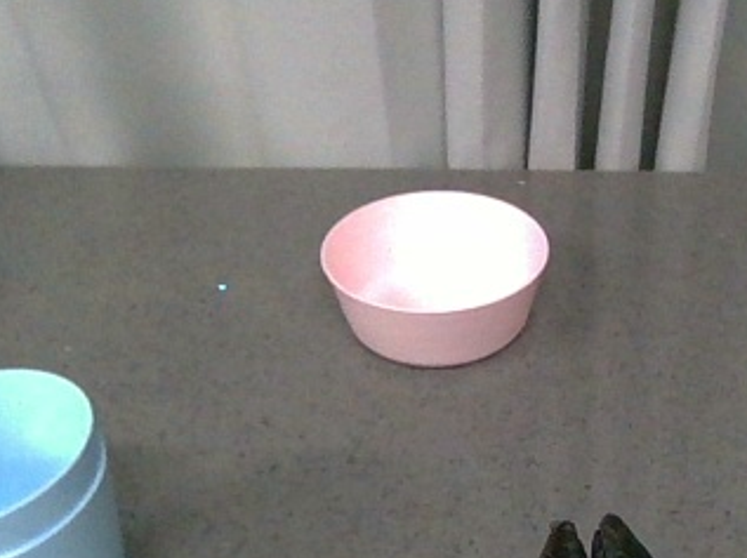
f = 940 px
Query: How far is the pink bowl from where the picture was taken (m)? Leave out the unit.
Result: 0.549
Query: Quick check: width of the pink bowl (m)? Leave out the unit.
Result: 0.112
